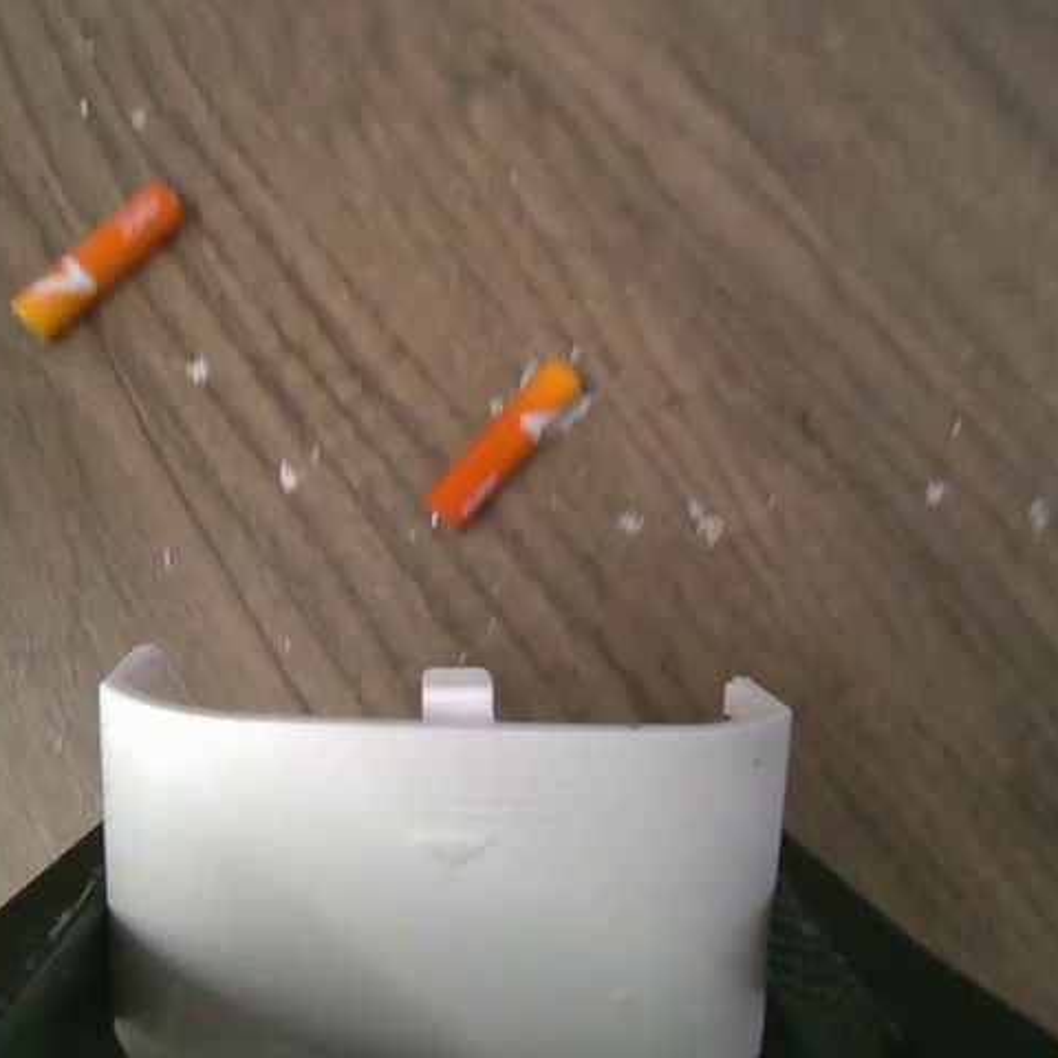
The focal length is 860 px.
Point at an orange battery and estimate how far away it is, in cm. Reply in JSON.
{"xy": [122, 243], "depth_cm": 19.0}
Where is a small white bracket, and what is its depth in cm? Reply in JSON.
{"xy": [455, 693], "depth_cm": 7.3}
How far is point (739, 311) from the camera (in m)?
0.199
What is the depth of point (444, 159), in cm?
20.6
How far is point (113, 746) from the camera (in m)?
0.072
